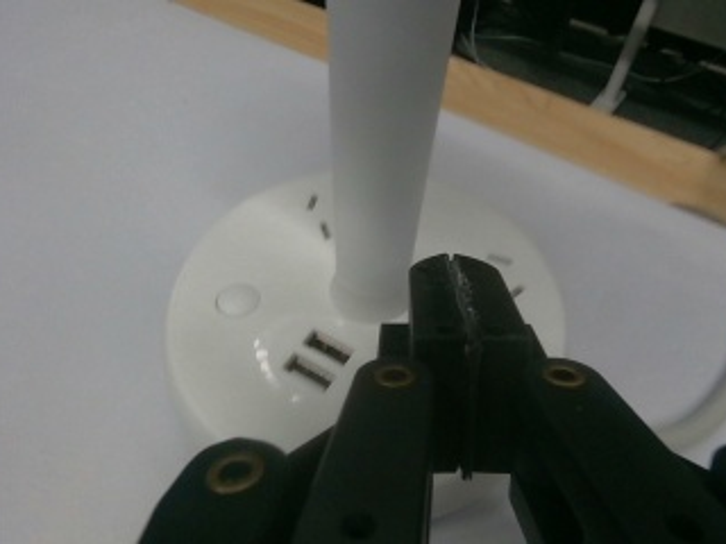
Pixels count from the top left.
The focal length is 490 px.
Where along the depth axis is the point at (591, 363), counting from the camera?
=> Around 165 mm
Are the camera and the stem at (384, 148) separated by more than 40 mm? Return a boolean.
=> True
How much distance separates the camera from the point at (10, 243)?
=> Around 192 mm
Camera-to-point at (110, 134) range?
=> Around 238 mm
If you measured from the camera, would the point at (228, 71) or the point at (384, 64) be closer?
=> The point at (384, 64)
